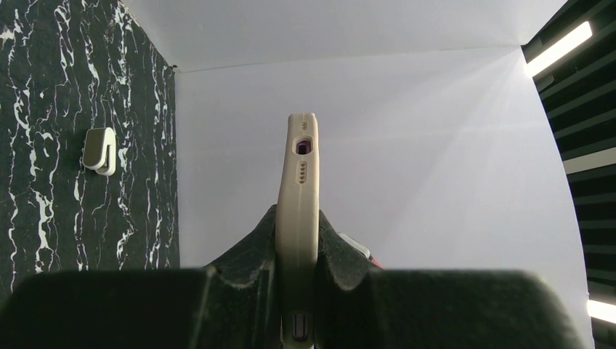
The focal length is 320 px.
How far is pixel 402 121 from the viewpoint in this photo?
0.81 metres

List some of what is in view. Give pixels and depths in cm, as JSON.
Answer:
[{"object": "phone case", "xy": [298, 171], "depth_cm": 11.1}]

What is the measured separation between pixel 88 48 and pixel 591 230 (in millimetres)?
2637

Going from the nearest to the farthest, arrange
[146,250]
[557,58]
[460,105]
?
[146,250] < [460,105] < [557,58]

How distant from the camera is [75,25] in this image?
43.4cm

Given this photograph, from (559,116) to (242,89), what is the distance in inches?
88.08

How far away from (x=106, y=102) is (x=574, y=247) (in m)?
1.03

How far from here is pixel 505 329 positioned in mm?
30

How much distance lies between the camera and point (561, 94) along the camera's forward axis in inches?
80.23

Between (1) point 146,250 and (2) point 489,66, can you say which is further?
(2) point 489,66

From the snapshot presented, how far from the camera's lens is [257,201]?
0.79m

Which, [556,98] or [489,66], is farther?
[556,98]

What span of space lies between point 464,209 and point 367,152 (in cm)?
27.3

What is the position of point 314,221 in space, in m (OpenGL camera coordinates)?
(0.004, -0.014, -0.099)

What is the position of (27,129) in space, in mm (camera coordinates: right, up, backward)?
(-299, 53, -338)

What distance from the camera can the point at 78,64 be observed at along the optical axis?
17.11 inches

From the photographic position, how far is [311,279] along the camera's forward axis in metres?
0.10

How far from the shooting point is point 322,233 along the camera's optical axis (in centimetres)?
10.8
